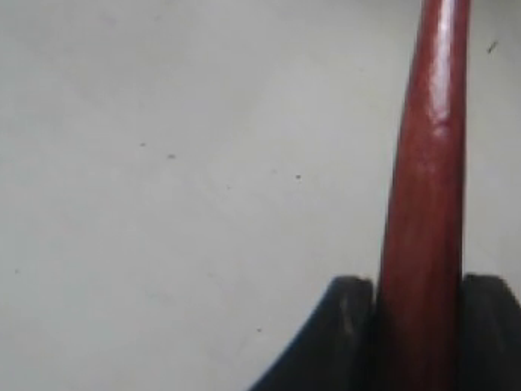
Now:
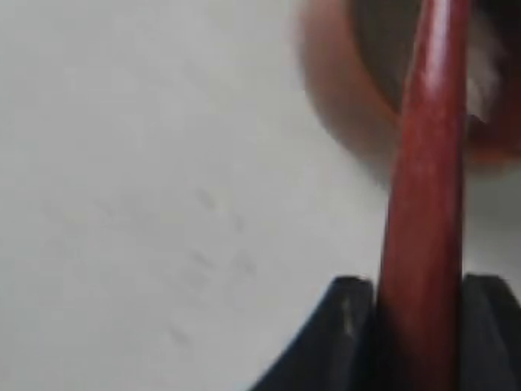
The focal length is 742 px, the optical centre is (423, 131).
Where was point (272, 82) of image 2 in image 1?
out of view
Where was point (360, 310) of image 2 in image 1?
on the gripper
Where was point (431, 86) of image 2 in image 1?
moved
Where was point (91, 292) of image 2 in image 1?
out of view
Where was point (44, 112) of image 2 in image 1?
out of view
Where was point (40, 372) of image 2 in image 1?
out of view
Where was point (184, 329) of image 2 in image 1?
out of view
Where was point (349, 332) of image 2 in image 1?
on the gripper
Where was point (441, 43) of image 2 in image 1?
moved
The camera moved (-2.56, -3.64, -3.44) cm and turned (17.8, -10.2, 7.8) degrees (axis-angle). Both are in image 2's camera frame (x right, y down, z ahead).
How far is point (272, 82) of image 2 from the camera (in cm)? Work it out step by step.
In image 1: out of view, so can't triangulate
Depth by eye ≈ 24.0 cm
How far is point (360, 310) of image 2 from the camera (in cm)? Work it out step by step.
In image 1: it moves with the camera, so can't triangulate
Depth by eye ≈ 10.1 cm
